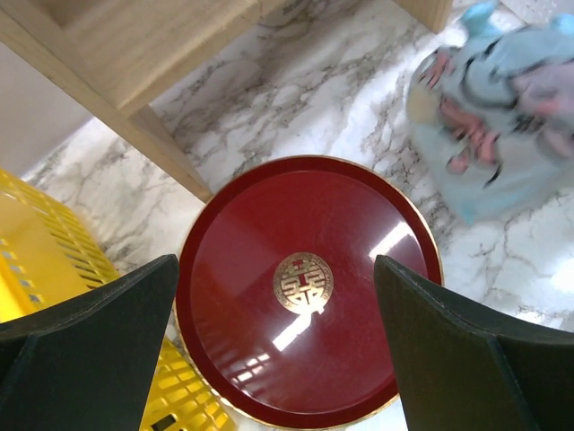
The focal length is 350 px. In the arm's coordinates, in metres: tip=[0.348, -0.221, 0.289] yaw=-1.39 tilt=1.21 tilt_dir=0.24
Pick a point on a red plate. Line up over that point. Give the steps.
Red plate: at (282, 325)
Where the gripper would land: (323, 310)
Error right in the picture ≈ -0.049 m
Error up in the picture ≈ -0.016 m
Picture right, in the arm's axes = (cos(yaw), sin(yaw)) = (cos(-1.39), sin(-1.39)) = (0.180, -0.984)
Picture up, in the arm's axes = (-sin(yaw), cos(yaw)) = (0.984, 0.180)
Move = error right · picture right + error up · picture up = -0.049 · (0.180, -0.984) + (-0.016) · (0.984, 0.180) = (-0.025, 0.045) m
Target = tip + move = (0.348, -0.221) + (-0.025, 0.045) = (0.323, -0.176) m
Distance to move = √((-0.025)² + 0.045²) = 0.051 m
Lined up to begin with (within 0.02 m)? 0.051 ≥ 0.02, so no
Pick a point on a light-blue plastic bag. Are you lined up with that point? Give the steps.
Light-blue plastic bag: at (491, 101)
Where the gripper would land: (323, 310)
Error right in the picture ≈ 0.161 m
Error up in the picture ≈ 0.162 m
Picture right, in the arm's axes = (cos(yaw), sin(yaw)) = (cos(-1.39), sin(-1.39)) = (0.180, -0.984)
Picture up, in the arm's axes = (-sin(yaw), cos(yaw)) = (0.984, 0.180)
Move = error right · picture right + error up · picture up = 0.161 · (0.180, -0.984) + 0.162 · (0.984, 0.180) = (0.188, -0.129) m
Target = tip + move = (0.348, -0.221) + (0.188, -0.129) = (0.536, -0.350) m
Distance to move = √(0.188² + (-0.129)²) = 0.228 m
Lined up (within 0.02 m)? 0.228 ≥ 0.02, so no
